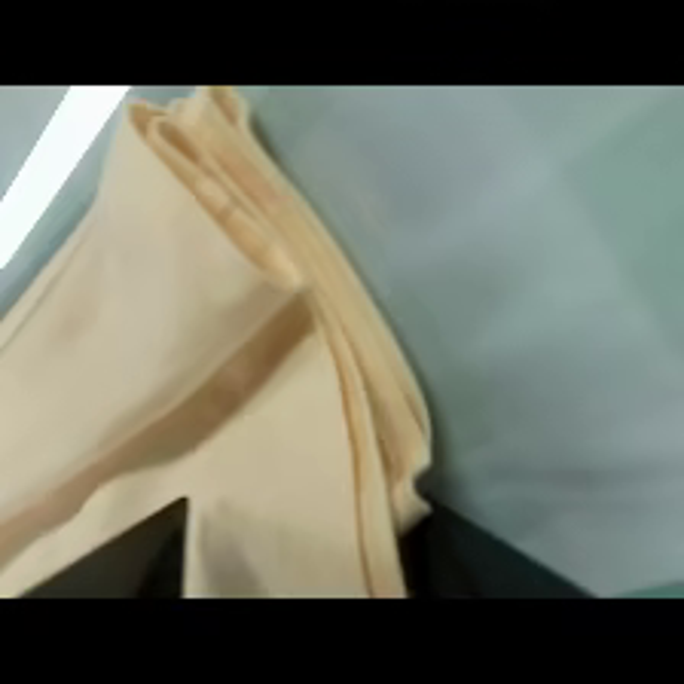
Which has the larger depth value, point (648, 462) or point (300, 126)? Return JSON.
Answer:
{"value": "point (300, 126)"}
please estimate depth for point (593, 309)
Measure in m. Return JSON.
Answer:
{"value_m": 0.14}
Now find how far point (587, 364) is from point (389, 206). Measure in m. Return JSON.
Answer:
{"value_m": 0.06}
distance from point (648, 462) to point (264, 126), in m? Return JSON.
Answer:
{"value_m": 0.12}
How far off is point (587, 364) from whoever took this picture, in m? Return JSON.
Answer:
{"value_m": 0.14}
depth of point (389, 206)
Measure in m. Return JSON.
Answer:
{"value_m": 0.16}
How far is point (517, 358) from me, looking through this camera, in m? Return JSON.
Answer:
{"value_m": 0.15}
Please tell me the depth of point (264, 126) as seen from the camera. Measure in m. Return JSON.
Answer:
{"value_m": 0.17}
